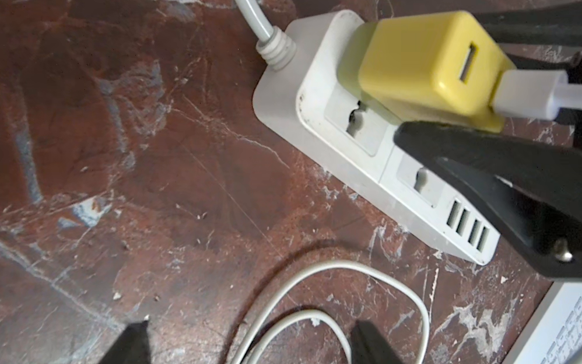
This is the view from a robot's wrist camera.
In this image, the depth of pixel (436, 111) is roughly 133 mm.
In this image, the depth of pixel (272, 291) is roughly 190 mm.
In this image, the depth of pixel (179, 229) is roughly 157 mm.
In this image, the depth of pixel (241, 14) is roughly 155 mm.
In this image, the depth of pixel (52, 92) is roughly 121 mm.
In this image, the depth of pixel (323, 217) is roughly 201 mm.
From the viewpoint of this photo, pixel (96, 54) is 126 mm away.
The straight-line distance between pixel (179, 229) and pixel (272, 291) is 56 mm.
